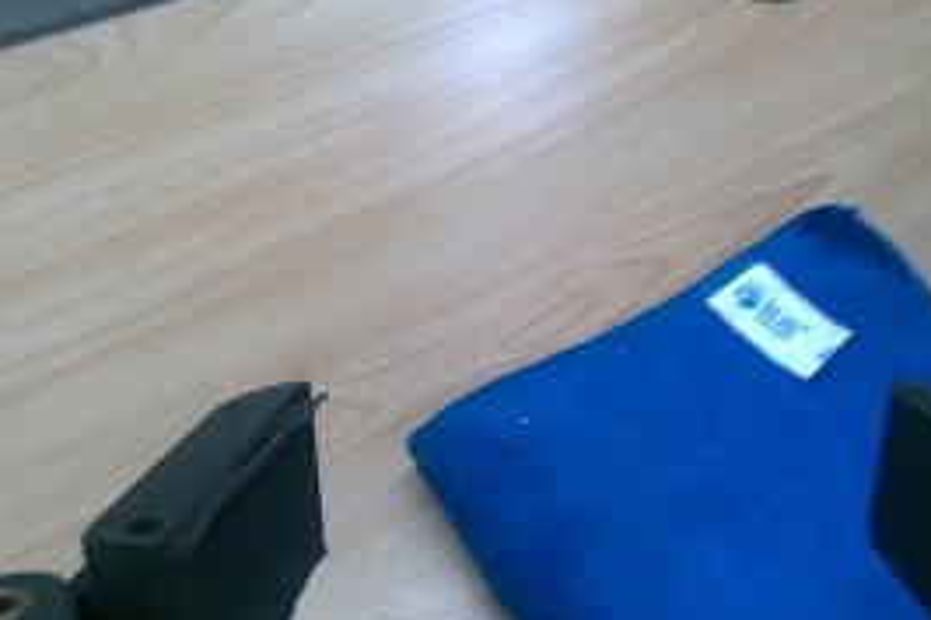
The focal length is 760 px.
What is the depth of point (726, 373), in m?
0.209
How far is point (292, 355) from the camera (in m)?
0.207
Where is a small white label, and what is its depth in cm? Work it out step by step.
Pixel: (757, 302)
Edge pixels: (731, 281), (827, 359)
Apparent span = √((827 - 731)² + (359 - 281)²) = 124 px
Actual span ≈ 3.4 cm
Depth = focal length × actual span / apparent span = 760 × 3.4 / 124 = 20.8 cm
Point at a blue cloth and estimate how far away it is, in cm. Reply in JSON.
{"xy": [652, 474], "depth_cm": 19.3}
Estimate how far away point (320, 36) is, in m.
0.274
